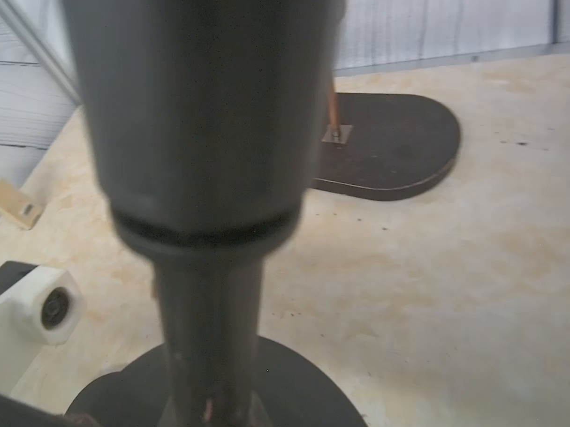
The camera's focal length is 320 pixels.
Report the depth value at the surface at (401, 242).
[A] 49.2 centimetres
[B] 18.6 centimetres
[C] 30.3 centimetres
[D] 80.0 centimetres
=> C
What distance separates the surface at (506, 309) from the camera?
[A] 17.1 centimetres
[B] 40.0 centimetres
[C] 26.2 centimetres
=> C
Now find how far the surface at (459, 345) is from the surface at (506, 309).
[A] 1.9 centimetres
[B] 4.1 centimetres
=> B
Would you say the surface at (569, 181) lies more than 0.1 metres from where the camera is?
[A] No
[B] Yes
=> B
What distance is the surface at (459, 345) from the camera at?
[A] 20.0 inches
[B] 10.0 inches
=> B
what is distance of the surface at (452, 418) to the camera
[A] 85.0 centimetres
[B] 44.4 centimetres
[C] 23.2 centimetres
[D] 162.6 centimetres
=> C
